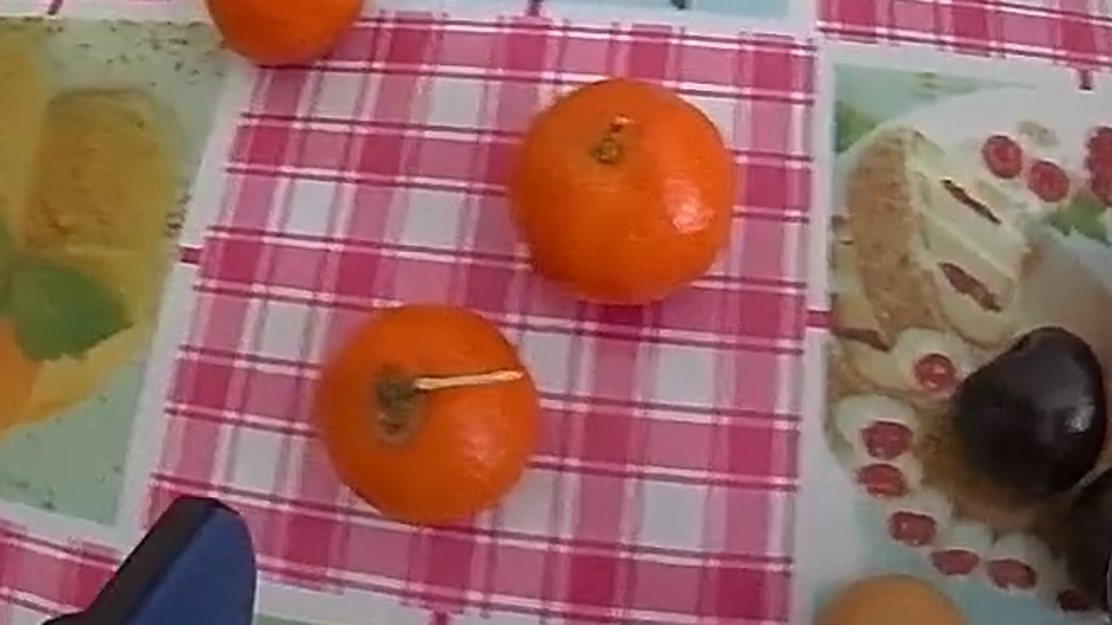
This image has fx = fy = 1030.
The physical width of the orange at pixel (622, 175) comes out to 3.8 cm.
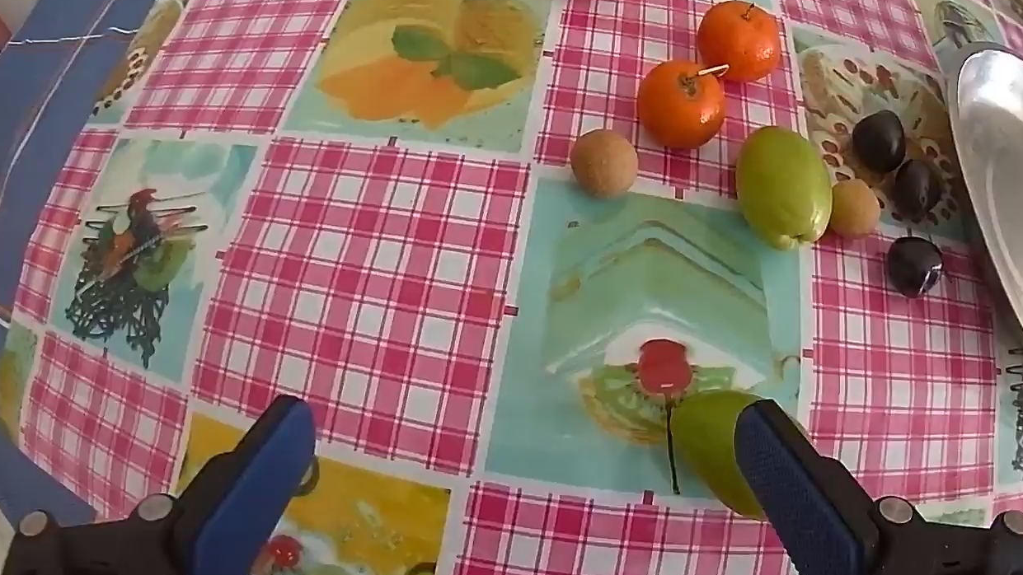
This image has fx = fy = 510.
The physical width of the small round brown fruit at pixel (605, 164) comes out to 2.5 cm.
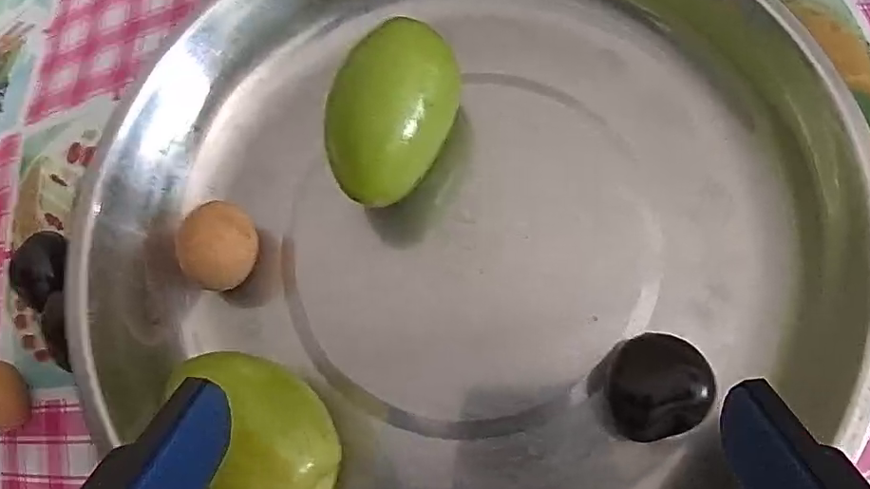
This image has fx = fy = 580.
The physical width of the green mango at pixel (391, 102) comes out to 3.5 cm.
